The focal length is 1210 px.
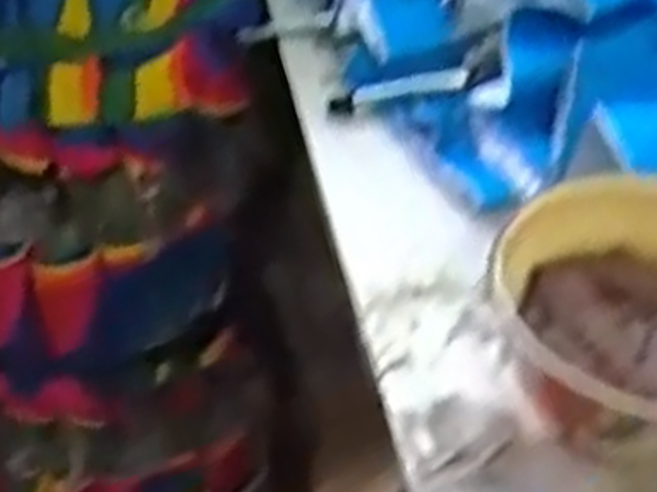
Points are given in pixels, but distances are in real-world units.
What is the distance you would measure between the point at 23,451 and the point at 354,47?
53.2cm

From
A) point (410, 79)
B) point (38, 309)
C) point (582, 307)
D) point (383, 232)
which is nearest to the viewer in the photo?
point (582, 307)

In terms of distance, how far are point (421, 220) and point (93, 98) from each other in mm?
248

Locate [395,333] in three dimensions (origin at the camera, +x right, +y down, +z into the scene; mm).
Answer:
(34, 45, 630)

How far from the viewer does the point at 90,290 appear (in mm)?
927

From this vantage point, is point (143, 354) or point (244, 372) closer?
point (143, 354)

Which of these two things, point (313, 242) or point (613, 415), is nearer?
point (613, 415)

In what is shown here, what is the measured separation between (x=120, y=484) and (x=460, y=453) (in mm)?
653

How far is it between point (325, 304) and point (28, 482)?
0.320 meters

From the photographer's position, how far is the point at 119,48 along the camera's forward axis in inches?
30.46

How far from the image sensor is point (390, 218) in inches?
26.86

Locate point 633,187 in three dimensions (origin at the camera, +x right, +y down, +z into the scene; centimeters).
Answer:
(15.1, -2.9, 61.0)

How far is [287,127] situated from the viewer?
0.898 m

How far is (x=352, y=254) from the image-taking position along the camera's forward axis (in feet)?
2.176

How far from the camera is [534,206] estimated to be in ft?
1.979

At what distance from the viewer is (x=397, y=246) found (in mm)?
670

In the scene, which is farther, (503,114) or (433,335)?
(503,114)

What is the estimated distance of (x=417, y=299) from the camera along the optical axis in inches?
25.40

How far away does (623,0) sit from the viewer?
698 mm

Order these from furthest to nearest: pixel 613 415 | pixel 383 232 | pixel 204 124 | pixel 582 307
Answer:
1. pixel 204 124
2. pixel 383 232
3. pixel 582 307
4. pixel 613 415

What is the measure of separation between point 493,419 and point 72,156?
0.383 m

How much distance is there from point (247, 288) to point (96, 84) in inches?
14.50

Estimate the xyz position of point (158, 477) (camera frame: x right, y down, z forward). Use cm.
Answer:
(-16.4, 22.4, 117.0)
